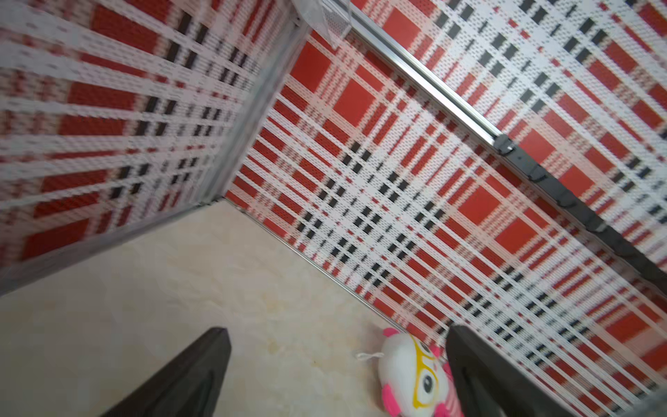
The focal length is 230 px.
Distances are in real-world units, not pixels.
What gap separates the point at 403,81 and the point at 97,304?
0.578 m

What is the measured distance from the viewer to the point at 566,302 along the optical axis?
1.945ft

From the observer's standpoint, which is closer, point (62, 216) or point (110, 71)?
point (110, 71)

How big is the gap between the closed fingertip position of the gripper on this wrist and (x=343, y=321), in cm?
42.4

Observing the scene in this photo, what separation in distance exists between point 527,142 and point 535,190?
10.6 centimetres

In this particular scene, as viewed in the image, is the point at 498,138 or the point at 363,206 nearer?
the point at 498,138

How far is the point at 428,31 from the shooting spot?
462 mm

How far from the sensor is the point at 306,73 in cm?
50.8

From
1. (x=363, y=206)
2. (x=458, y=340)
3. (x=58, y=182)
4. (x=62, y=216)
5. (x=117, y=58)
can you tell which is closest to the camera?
(x=458, y=340)

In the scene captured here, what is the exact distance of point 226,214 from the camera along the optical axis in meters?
0.515

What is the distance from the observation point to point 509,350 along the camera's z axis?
65.3 centimetres

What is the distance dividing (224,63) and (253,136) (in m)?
0.193

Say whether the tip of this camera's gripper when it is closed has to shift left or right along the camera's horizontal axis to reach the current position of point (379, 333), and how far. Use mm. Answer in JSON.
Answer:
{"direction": "right", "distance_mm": 95}

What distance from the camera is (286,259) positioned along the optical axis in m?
0.526

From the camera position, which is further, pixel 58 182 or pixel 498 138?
pixel 498 138

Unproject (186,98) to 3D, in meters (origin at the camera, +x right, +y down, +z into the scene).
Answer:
(-0.222, -0.149, 0.346)

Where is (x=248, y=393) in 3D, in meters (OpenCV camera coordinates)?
(-0.104, 0.206, 0.275)

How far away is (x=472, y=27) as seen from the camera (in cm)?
45.2

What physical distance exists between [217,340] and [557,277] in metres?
0.776

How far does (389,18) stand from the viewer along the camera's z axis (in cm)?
46.3

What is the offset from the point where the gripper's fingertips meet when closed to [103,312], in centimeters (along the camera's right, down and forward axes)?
(-25.1, 5.6, 15.5)

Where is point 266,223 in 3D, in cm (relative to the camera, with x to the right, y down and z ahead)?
(-18.6, 4.3, 62.0)

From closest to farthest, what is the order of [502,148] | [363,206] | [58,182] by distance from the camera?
[58,182] < [502,148] < [363,206]

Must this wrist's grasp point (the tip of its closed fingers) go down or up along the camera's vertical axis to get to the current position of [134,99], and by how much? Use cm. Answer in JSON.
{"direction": "up", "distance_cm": 16.8}

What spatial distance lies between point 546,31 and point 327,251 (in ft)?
2.044

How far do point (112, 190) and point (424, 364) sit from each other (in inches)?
21.07

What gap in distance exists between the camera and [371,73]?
0.494 metres
